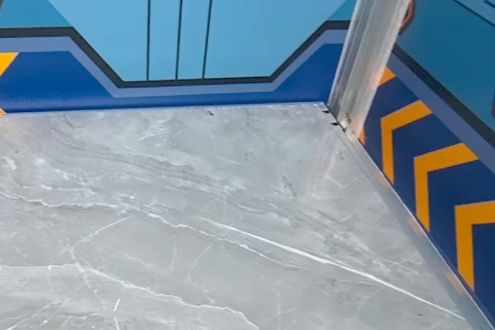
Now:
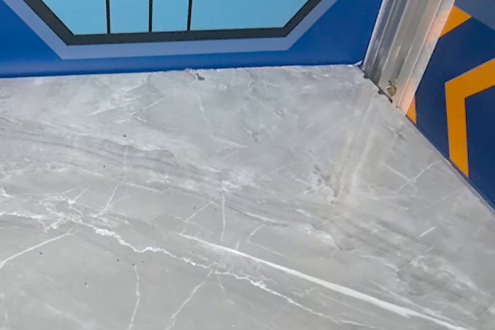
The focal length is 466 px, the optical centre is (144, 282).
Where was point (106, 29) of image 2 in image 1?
[146, 77]
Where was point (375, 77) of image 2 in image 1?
[336, 111]
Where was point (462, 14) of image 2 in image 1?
[390, 73]
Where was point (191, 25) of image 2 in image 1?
[204, 74]
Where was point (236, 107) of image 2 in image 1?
[235, 135]
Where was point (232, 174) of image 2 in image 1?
[230, 181]
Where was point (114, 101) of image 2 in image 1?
[153, 130]
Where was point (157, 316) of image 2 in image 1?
[186, 261]
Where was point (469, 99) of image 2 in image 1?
[394, 132]
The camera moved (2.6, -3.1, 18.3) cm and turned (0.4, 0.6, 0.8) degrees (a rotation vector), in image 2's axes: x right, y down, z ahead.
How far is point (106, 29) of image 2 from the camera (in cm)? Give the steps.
In image 1: (146, 77)
Lens distortion: small, but non-square pixels can throw off triangulation
Depth by eye ≈ 41.3 cm
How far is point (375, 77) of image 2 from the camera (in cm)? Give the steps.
In image 1: (336, 111)
Lens distortion: small, but non-square pixels can throw off triangulation
Depth by eye ≈ 44.8 cm
